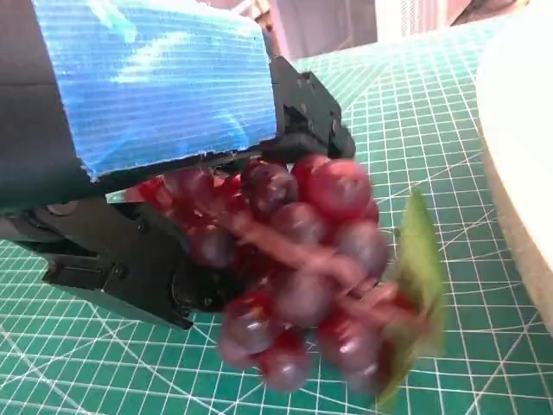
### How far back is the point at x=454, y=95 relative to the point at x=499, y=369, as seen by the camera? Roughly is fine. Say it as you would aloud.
one hundred seventeen millimetres

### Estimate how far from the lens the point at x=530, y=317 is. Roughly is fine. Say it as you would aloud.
one hundred ten millimetres

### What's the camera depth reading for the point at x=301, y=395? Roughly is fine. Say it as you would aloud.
one hundred twelve millimetres

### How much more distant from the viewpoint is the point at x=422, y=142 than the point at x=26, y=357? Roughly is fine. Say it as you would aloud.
thirty-six millimetres

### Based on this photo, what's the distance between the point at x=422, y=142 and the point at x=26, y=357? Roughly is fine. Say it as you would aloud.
two hundred thirty millimetres

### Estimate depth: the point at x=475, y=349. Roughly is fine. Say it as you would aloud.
one hundred seven millimetres

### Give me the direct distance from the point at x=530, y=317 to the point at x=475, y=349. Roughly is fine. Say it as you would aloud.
twenty-two millimetres

